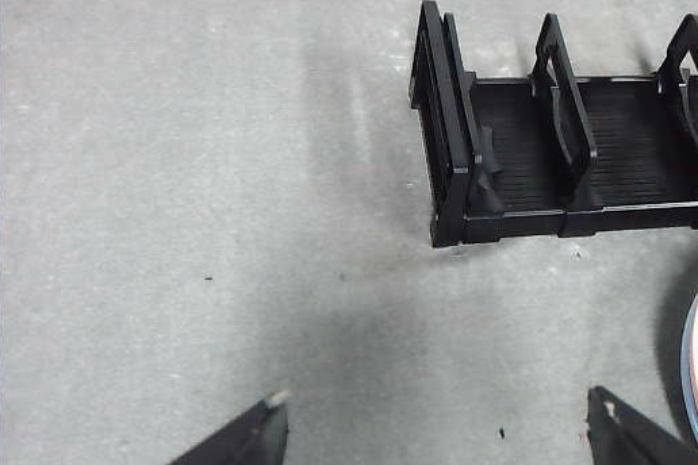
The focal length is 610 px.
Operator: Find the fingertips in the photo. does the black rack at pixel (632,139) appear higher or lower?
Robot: higher
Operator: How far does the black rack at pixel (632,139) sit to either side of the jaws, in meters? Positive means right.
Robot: 0.131
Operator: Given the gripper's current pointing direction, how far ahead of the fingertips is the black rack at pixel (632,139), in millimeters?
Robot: 319
